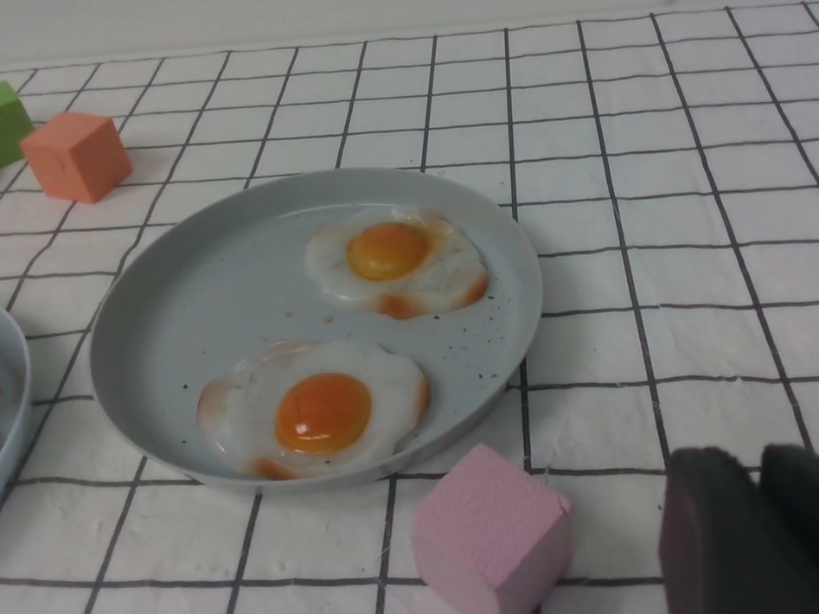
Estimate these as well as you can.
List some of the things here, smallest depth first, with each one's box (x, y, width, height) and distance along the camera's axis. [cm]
pink block: [411, 445, 162, 169], 21.9 cm
fried egg: [196, 341, 234, 139], 29.4 cm
fried egg: [304, 207, 184, 112], 35.0 cm
gray plate: [90, 169, 452, 324], 36.7 cm
orange block: [20, 112, 112, 91], 41.5 cm

